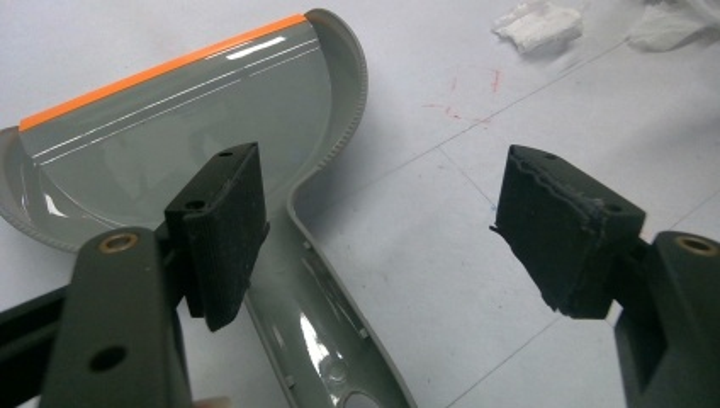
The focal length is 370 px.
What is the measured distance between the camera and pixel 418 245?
6.31 inches

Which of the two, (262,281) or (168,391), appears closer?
(168,391)

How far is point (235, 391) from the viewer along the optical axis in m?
0.133

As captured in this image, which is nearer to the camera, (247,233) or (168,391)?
(168,391)

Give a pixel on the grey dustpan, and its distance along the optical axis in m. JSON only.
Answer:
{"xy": [187, 135], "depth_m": 0.195}

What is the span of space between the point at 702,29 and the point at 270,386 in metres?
0.311

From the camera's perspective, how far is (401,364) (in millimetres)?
136

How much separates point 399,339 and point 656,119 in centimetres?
17.7

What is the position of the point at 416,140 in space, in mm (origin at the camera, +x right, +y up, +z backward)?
(29, 33, -190)

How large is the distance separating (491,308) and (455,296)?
14mm

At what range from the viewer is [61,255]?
0.530 ft

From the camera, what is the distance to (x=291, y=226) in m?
0.131

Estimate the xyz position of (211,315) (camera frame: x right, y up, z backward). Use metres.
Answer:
(-0.034, -0.025, -0.083)

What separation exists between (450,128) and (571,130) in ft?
0.204

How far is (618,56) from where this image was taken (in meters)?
0.217

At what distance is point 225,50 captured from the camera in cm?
22.4

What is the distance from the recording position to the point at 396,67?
0.718 ft

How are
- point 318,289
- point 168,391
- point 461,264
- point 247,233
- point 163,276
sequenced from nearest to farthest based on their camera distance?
1. point 168,391
2. point 163,276
3. point 247,233
4. point 318,289
5. point 461,264
